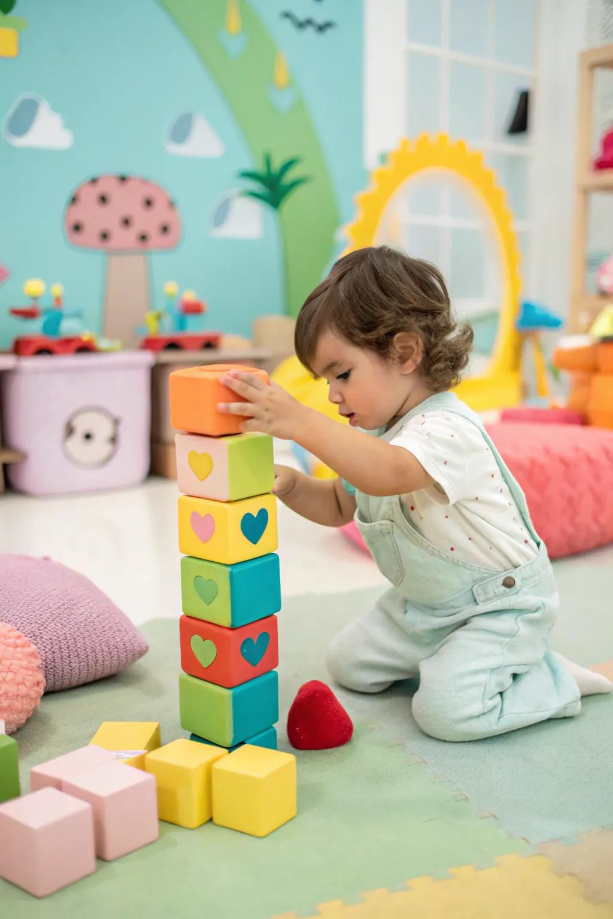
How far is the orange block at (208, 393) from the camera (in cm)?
81.0
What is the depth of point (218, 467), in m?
0.828
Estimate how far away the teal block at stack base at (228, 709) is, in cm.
85.4
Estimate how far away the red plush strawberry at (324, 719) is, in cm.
93.0
